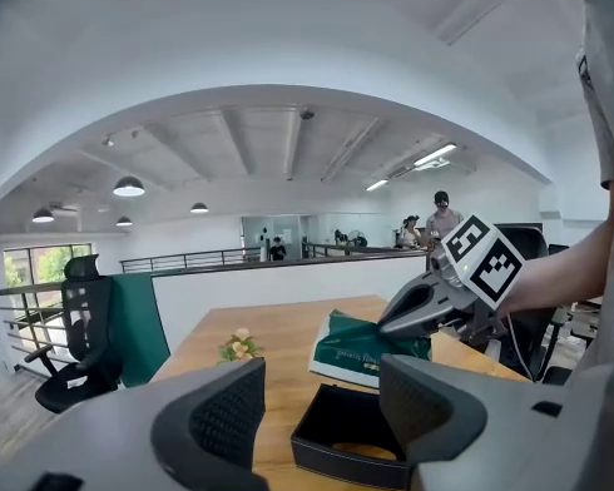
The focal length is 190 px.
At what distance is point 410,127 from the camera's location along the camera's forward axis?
3.265 meters

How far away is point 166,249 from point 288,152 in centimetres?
493.7

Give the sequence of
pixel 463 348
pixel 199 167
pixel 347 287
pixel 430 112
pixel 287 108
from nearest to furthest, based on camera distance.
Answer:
1. pixel 463 348
2. pixel 347 287
3. pixel 430 112
4. pixel 287 108
5. pixel 199 167

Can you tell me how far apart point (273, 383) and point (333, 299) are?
0.726 metres

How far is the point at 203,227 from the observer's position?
5752 mm

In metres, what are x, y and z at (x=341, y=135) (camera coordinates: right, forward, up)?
(0.767, 4.079, 2.567)

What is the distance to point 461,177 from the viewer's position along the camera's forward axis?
3701mm

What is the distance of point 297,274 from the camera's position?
3.574 ft

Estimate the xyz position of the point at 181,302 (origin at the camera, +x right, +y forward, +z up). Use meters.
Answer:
(-0.762, 1.000, -0.328)

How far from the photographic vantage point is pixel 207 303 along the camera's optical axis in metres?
1.026

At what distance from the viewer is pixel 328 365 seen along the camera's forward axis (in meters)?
0.199

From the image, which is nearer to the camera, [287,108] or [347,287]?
[347,287]

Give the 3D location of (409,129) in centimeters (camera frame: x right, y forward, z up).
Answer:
(208.8, 336.9, 248.4)

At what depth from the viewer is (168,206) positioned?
544.3 centimetres

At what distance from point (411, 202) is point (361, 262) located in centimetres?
505.4

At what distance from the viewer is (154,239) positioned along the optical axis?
5.432m

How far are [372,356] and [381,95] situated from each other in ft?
5.571

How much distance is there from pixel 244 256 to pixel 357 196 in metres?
4.152

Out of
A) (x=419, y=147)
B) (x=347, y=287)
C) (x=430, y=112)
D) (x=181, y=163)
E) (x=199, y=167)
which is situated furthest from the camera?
(x=199, y=167)

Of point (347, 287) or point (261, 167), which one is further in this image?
point (261, 167)

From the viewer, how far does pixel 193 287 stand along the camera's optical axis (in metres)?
1.014

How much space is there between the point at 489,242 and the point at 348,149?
4.935 meters

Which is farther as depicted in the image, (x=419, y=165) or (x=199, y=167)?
(x=199, y=167)
